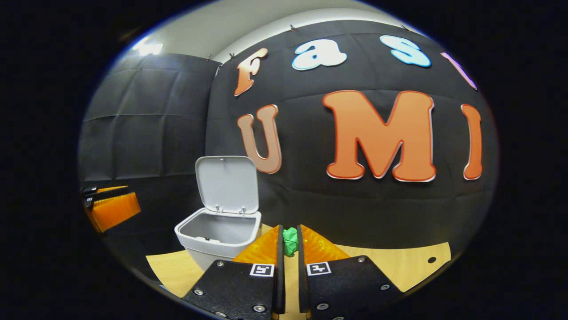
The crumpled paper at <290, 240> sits 0.119 meters from the camera.
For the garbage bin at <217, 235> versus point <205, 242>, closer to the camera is point <205, 242>.
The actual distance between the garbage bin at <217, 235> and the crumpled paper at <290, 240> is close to 0.413 meters.
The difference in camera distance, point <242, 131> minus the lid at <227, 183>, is 0.244 meters.
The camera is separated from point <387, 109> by 0.292 meters.
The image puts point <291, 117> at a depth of 0.484 meters.
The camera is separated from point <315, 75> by 0.405 meters.
